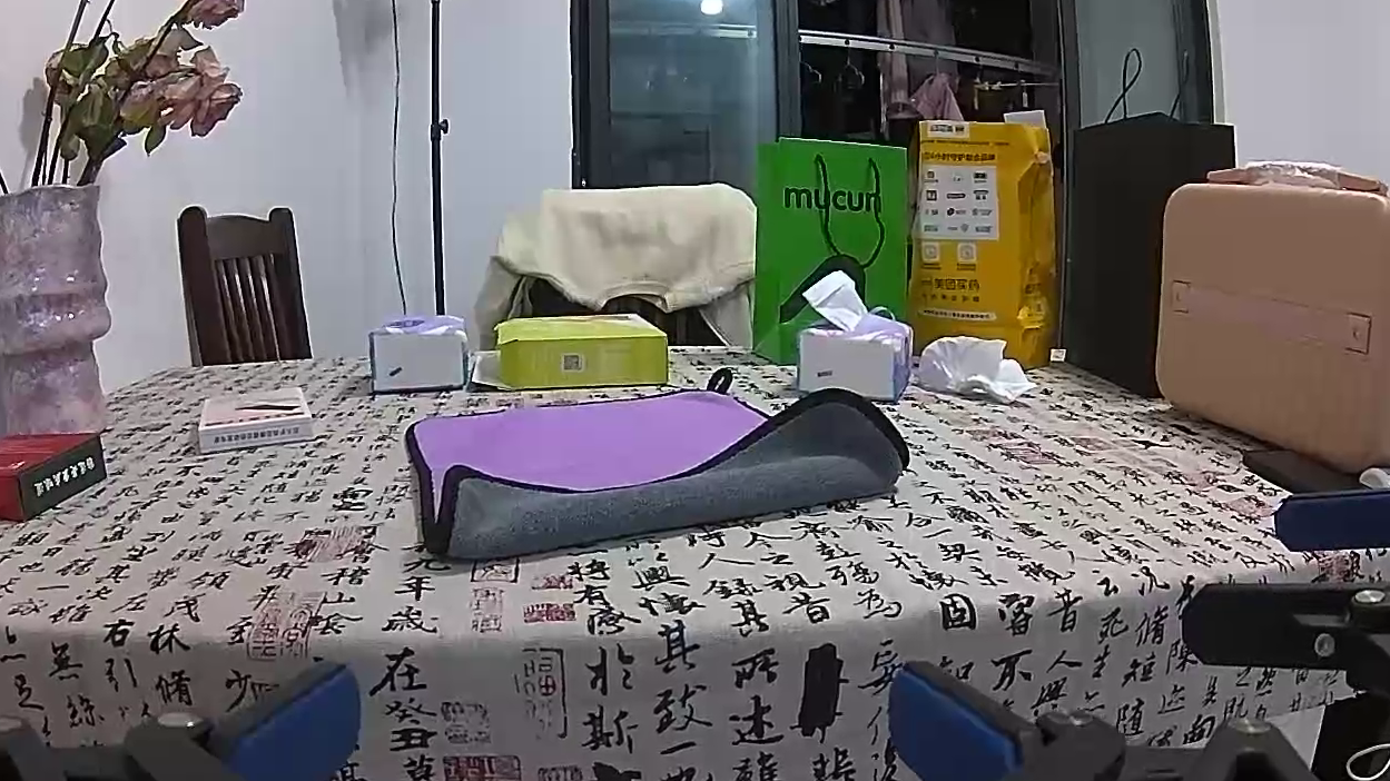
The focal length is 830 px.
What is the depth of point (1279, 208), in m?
0.519
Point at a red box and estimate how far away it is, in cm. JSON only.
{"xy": [20, 477], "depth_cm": 44.9}
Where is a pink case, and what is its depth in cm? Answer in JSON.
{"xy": [1300, 325], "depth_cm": 51.4}
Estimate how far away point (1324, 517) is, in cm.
19.9
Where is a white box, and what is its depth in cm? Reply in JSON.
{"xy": [256, 419], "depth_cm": 62.6}
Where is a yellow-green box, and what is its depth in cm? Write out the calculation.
Location: (582, 353)
Opposite edges: (497, 354), (667, 350)
Apparent span = √((667 − 497)² + (354 − 350)²) = 170 px
Physical span ≈ 17.2 cm
Depth = focal length × physical span / apparent span = 830 × 17.2 / 170 = 84.0 cm
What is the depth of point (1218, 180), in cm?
62.8
